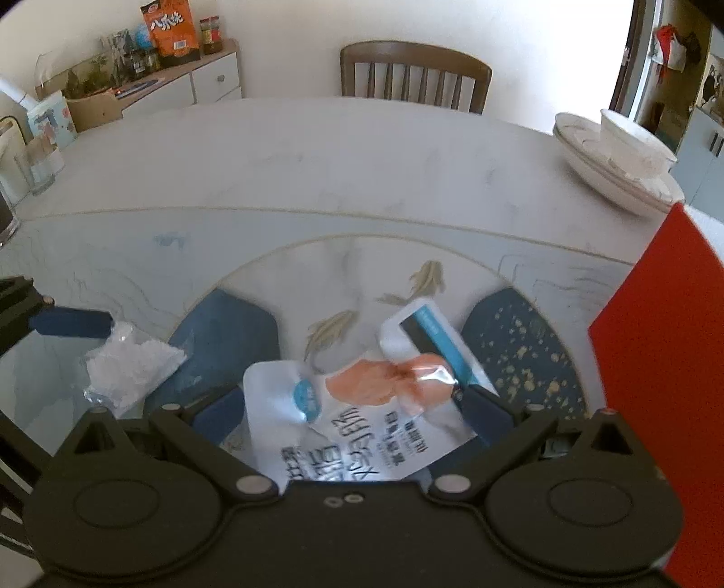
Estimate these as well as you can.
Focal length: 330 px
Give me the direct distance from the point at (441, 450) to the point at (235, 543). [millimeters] about 120 millimeters
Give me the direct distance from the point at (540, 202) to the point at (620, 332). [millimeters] about 170 millimeters
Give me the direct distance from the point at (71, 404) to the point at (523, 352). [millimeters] about 273 millimeters
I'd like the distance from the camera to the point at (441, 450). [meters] about 0.141 meters
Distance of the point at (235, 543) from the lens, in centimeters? about 4.1 centimeters
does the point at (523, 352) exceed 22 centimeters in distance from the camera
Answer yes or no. no
